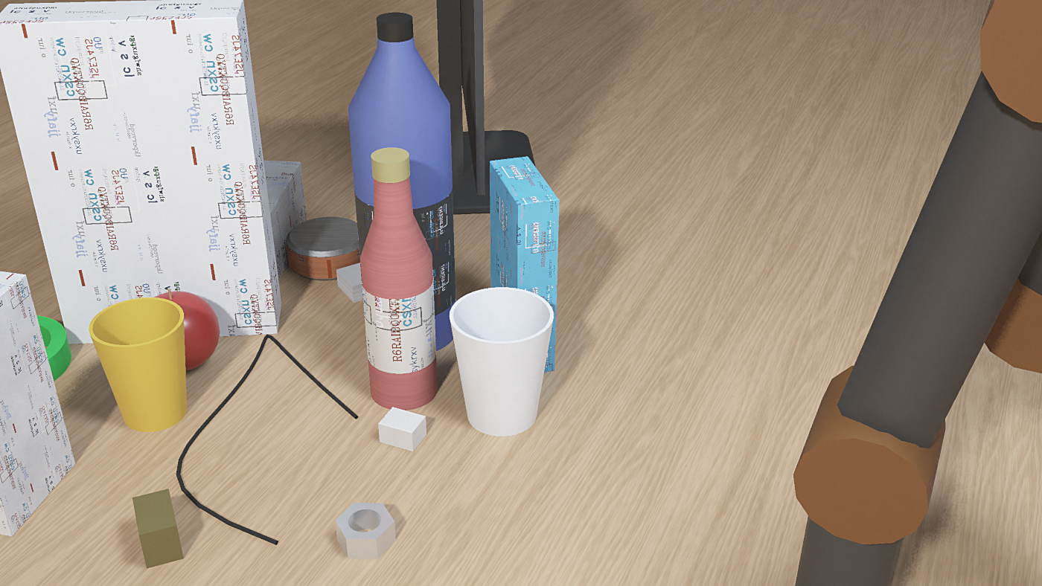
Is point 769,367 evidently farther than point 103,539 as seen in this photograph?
Yes

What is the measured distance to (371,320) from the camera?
3.102 ft

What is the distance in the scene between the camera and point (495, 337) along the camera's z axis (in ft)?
3.206

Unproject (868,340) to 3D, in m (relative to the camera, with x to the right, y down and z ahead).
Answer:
(0.187, 0.025, 0.604)

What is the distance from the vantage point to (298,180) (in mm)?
1226

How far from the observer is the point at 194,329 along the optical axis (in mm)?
997

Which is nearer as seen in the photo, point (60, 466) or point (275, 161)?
point (60, 466)

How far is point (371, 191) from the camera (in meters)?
0.971

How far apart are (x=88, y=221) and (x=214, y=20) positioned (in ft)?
0.739

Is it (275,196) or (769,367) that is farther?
(275,196)

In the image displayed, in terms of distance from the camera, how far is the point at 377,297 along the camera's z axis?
0.926 m

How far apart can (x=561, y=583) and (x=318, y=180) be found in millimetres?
718

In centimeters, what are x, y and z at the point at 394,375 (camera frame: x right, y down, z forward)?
(-10.8, 7.1, 96.4)

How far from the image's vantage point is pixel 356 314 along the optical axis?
1116 millimetres

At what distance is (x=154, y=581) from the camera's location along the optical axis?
81.0cm

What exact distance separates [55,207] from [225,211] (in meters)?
0.146

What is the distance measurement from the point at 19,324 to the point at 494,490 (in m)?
0.380

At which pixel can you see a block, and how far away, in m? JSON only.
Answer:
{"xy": [157, 528], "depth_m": 0.810}
